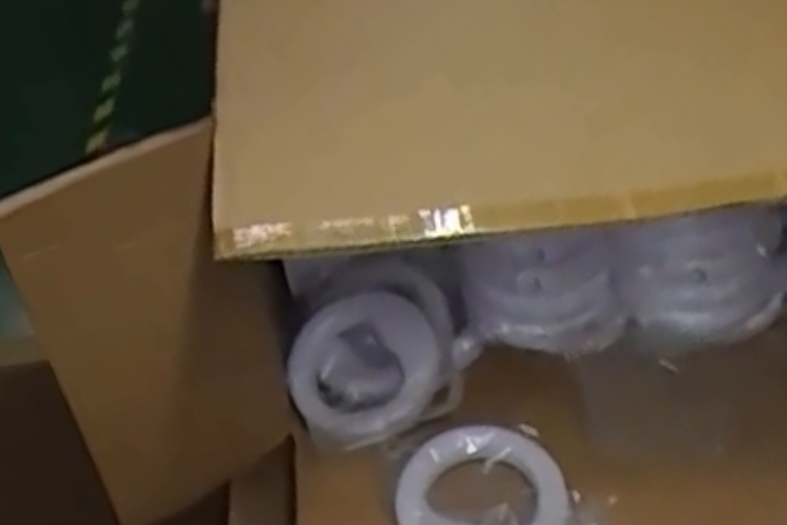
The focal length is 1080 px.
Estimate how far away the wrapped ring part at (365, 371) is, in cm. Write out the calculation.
Opposite edges: (361, 292), (361, 448)
True span ≈ 13.5 cm
Span in the image = 448 - 292 = 156 px
Depth = focal length * true span / span in the image = 1080 * 13.5 / 156 = 93.5 cm
